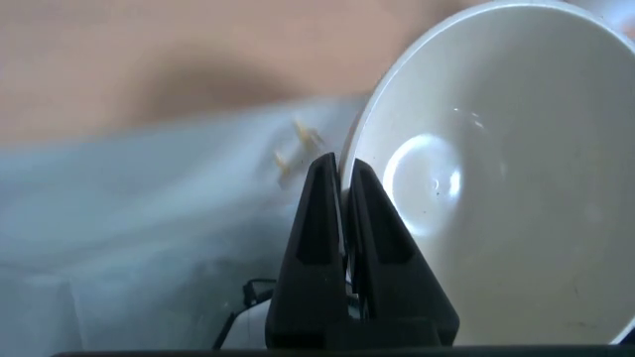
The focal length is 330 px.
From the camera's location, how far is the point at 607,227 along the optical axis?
13.1 cm

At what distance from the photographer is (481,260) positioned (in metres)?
0.157

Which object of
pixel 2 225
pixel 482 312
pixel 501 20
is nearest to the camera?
pixel 501 20

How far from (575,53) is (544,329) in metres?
0.109

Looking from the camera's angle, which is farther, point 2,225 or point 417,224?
point 2,225

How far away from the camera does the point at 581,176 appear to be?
13.8 cm

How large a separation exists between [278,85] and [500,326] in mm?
174

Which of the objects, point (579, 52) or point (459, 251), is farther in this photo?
point (459, 251)

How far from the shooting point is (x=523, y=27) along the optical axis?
0.379ft

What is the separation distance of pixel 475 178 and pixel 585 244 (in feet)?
0.170

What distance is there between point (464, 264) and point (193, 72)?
0.587ft

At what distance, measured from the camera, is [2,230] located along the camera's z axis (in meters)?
0.259

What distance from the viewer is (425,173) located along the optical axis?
162 mm

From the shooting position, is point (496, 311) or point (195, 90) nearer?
point (496, 311)

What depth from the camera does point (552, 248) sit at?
5.66 inches

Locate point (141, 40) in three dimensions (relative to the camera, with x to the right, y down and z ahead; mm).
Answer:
(-98, -79, 179)

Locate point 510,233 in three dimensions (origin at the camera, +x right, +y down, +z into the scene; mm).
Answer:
(93, 25, 154)

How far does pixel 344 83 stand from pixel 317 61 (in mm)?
24

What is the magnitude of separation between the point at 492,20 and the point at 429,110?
44 mm

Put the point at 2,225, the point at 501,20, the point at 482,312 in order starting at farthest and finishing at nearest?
1. the point at 2,225
2. the point at 482,312
3. the point at 501,20

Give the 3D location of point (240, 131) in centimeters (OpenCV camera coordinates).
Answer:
(-6.1, -4.1, 26.0)

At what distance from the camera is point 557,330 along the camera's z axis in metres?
0.129

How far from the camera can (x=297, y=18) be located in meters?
0.227
